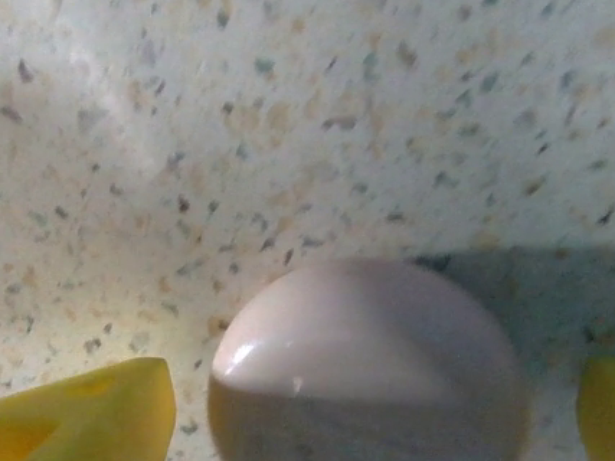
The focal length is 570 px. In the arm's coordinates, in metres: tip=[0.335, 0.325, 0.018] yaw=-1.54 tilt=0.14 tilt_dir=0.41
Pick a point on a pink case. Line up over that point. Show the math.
Pink case: pixel (370, 376)
Where the gripper would land: (373, 382)
Offset right in the picture ≈ 0.000 m
Offset up in the picture ≈ 0.012 m
Picture right, in the arm's axes = (cos(yaw), sin(yaw)) = (cos(-1.54), sin(-1.54)) = (0.031, -1.000)
Picture up, in the arm's axes = (-sin(yaw), cos(yaw)) = (1.000, 0.031)
Move = offset right × picture right + offset up × picture up = 0.000 × (0.031, -1.000) + 0.012 × (1.000, 0.031) = (0.012, 0.000) m
Goal = tip + move = (0.335, 0.325) + (0.012, 0.000) = (0.347, 0.325) m
Length of the move = √(0.012² + 0.000²) = 0.012 m
Lined up to begin with (within 0.02 m)? 0.012 < 0.02, so yes
